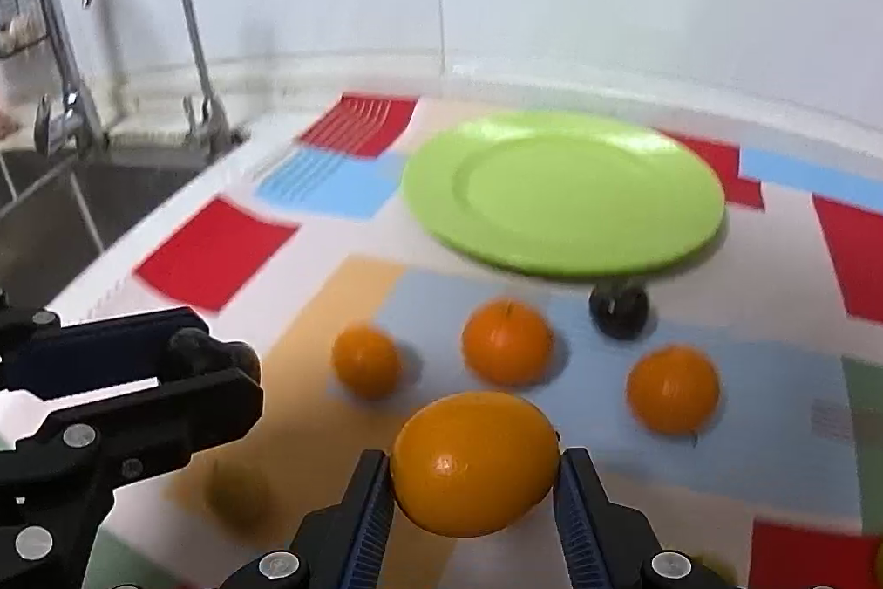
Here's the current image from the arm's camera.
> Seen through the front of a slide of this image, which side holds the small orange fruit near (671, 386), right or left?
right
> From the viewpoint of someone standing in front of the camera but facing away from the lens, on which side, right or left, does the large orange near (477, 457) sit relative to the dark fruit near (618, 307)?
left
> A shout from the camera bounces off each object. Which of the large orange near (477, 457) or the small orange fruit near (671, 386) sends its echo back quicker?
the large orange
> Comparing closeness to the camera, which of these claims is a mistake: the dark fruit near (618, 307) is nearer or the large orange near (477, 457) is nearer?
the dark fruit is nearer
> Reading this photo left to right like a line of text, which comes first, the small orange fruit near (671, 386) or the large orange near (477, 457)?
the large orange
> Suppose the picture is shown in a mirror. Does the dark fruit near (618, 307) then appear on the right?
no
